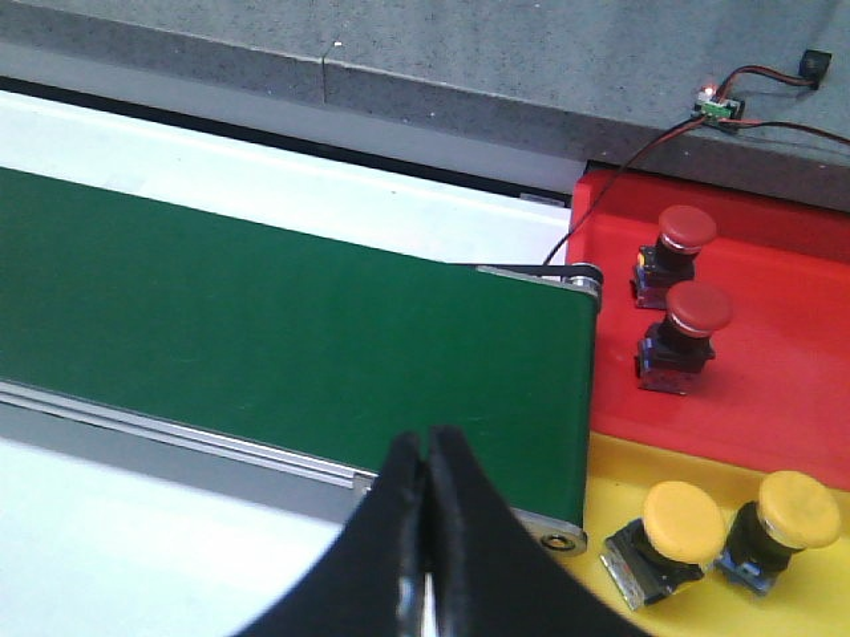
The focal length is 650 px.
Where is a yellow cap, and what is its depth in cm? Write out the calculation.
Location: (683, 520)
Opposite edges: (643, 522), (724, 522)
Size in pixels = 724 − 643 = 81 px
Physical size ≈ 3.6 cm
Depth = focal length × physical size ÷ size in pixels = 650 × 3.6 ÷ 81 = 28.9 cm
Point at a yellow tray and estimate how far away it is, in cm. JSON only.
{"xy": [806, 603], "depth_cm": 35.3}
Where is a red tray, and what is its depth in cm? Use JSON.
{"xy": [768, 405], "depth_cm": 43.3}
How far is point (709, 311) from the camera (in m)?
0.384
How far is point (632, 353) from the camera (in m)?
0.453
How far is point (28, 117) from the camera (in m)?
0.579
